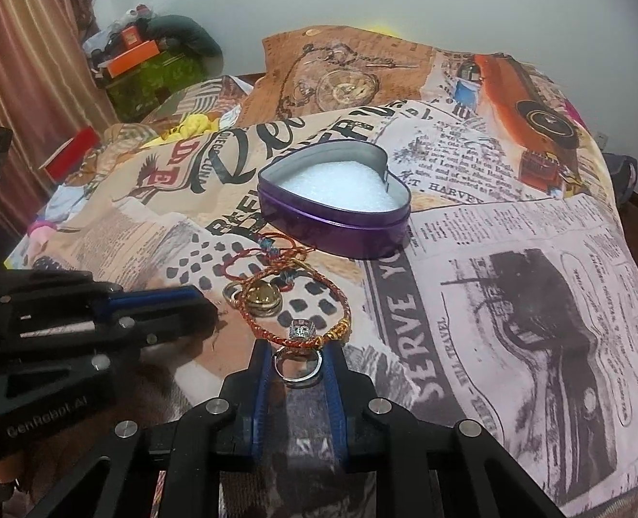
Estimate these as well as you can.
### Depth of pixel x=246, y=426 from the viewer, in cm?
Depth: 6.8 cm.

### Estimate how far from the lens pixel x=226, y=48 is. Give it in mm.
The camera is 1336 mm from pixel x=226, y=48.

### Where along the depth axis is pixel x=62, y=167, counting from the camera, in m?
It's about 0.793 m away.

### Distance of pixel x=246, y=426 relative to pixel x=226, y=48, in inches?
That's roughly 73.0 in.

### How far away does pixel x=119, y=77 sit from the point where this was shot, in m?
Somewhere near 1.082 m.

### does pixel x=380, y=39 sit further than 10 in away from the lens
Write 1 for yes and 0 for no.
1

